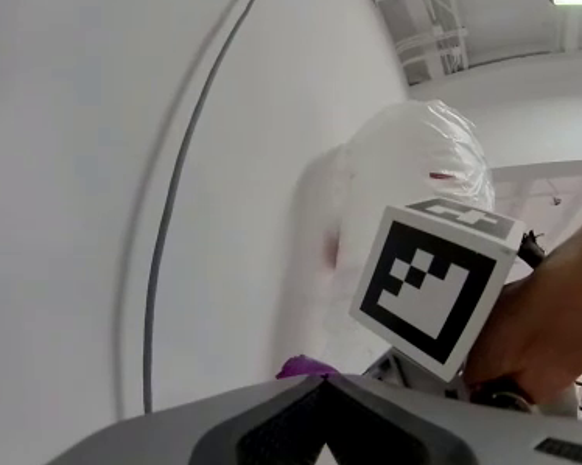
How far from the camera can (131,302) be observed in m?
0.159

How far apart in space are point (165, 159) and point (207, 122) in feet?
0.213

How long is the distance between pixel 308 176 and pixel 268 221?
0.123 meters

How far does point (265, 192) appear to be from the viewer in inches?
11.37

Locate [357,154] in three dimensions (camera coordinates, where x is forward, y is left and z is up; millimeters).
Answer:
(365, -105, 128)

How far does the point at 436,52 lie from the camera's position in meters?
1.612

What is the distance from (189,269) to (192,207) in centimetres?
5.6

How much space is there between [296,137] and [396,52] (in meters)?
2.151

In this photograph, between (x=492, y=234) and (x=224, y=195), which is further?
(x=224, y=195)

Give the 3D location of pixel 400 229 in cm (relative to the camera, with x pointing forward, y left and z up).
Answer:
(10.8, -5.4, 0.2)

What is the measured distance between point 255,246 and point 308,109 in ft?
0.886

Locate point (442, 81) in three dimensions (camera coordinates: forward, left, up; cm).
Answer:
(183.5, -143.0, 153.4)

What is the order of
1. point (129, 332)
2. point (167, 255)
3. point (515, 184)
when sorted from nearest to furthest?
point (129, 332)
point (167, 255)
point (515, 184)

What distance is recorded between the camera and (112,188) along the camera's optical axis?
0.515 feet

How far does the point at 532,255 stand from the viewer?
0.302 ft

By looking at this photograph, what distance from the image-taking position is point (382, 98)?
0.866 metres

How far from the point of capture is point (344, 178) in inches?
15.11

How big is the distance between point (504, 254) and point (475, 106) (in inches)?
94.73

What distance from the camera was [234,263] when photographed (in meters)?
0.241

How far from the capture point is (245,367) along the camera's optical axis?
0.229m

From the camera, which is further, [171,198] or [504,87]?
[504,87]

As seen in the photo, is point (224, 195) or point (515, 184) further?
point (515, 184)

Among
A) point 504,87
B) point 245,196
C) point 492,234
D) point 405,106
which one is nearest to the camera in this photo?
point 492,234
